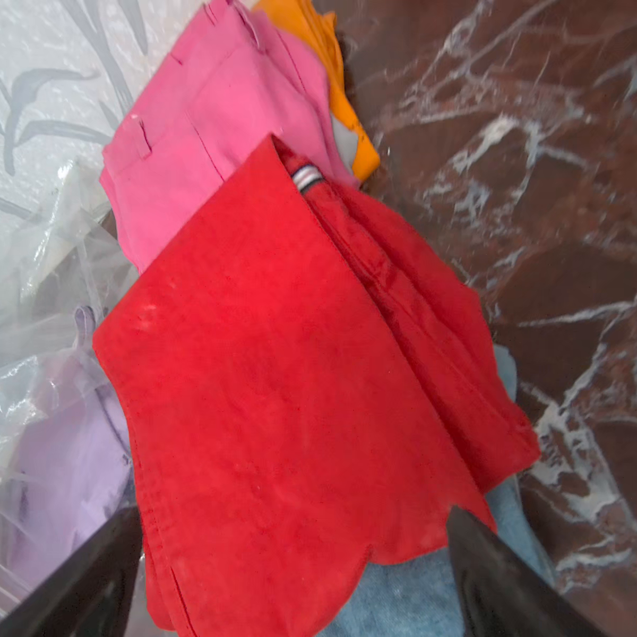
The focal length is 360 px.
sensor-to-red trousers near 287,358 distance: 0.223 m
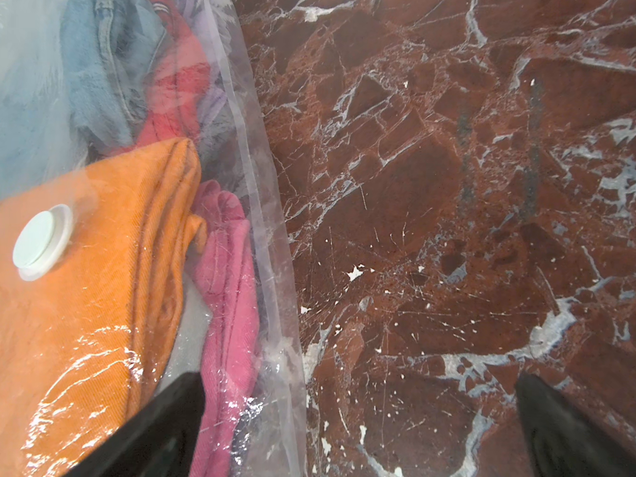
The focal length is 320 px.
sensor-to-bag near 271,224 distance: 0.291 m
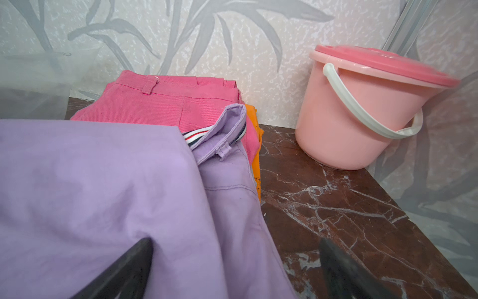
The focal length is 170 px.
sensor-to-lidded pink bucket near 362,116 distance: 0.253 m
